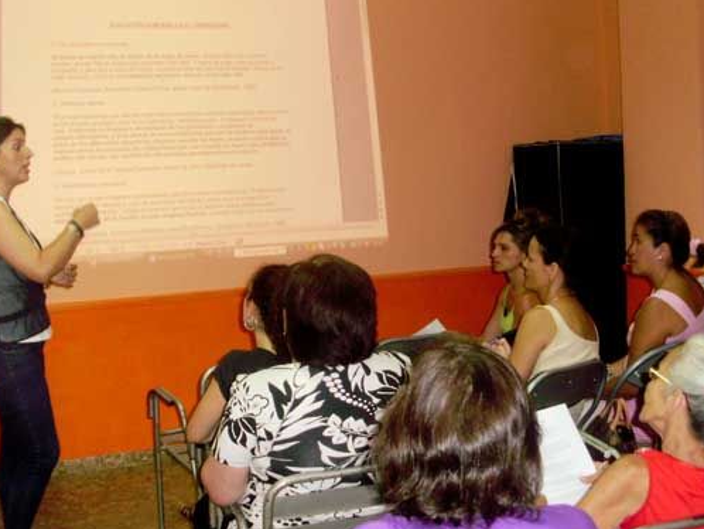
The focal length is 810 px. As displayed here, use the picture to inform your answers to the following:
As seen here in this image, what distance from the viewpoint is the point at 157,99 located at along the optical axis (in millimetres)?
3896

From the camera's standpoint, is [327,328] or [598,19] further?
[598,19]

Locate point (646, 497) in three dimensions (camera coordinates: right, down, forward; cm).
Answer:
(53, 42, 146)

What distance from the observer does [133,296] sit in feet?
12.9

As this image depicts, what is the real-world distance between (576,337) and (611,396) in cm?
24

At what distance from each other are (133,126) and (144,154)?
0.14m

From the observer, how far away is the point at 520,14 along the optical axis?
4747 millimetres

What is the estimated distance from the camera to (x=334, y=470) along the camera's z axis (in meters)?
1.64

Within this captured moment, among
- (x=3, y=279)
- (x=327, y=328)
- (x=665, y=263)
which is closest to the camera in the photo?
(x=327, y=328)

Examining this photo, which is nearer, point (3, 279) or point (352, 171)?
point (3, 279)

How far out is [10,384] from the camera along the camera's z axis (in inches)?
100

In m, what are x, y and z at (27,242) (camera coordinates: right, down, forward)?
(-1.02, -0.07, 2.54)

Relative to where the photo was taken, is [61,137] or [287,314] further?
[61,137]

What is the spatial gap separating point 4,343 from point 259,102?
6.48 ft

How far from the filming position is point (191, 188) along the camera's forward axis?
156 inches

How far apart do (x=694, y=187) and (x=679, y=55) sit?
67 centimetres

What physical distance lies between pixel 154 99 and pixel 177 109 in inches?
4.5

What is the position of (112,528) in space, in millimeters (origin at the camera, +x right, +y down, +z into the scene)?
(-971, 1068, 3279)

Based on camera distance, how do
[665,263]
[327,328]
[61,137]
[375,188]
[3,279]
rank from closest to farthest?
1. [327,328]
2. [3,279]
3. [665,263]
4. [61,137]
5. [375,188]

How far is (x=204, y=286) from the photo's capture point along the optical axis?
4.08m

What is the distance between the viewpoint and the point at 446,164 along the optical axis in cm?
464

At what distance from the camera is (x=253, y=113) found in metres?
4.08

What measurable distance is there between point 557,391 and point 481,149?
8.60ft
